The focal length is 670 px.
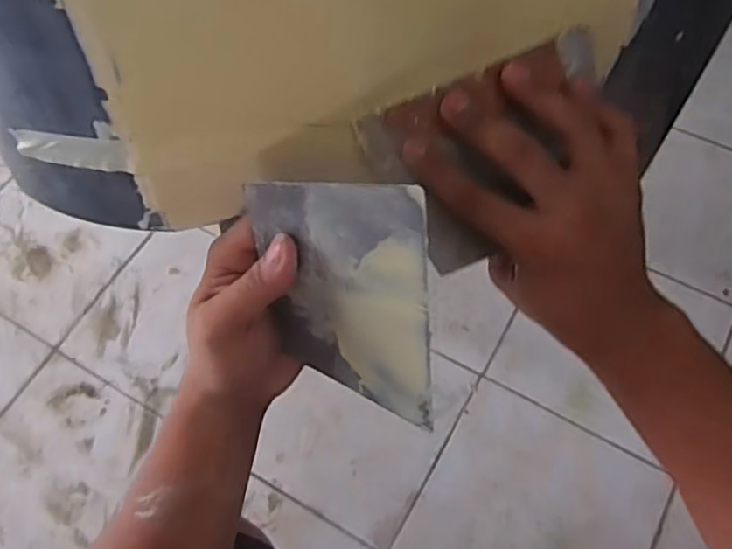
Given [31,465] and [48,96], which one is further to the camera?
[31,465]

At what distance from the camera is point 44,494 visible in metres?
0.915

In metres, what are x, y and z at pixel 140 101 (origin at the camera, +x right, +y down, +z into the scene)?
(-0.101, -0.077, 0.295)

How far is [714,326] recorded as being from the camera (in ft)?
3.462

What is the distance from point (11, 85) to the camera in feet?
0.965

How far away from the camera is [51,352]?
1.019 m

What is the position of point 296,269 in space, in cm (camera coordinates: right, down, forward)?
(-3.5, -0.2, 33.0)

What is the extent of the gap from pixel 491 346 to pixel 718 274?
40.7 cm

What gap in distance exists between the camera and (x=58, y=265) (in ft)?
3.606

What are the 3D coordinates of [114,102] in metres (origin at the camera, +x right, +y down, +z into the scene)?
(-0.112, -0.076, 0.293)

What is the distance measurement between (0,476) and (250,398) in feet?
2.472

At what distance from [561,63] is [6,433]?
3.052 ft

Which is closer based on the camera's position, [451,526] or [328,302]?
[328,302]

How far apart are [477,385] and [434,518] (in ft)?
0.676

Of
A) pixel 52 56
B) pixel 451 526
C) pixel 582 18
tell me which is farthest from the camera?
pixel 451 526

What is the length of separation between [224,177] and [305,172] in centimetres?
4.3

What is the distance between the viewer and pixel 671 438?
0.357 metres

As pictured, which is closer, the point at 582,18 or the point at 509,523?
the point at 582,18

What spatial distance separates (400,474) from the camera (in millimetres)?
946

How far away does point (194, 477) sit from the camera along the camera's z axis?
1.237 ft

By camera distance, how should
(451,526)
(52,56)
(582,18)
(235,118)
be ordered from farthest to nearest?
(451,526)
(582,18)
(235,118)
(52,56)

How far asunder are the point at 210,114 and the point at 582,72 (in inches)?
8.27

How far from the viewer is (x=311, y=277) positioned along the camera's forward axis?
336 millimetres
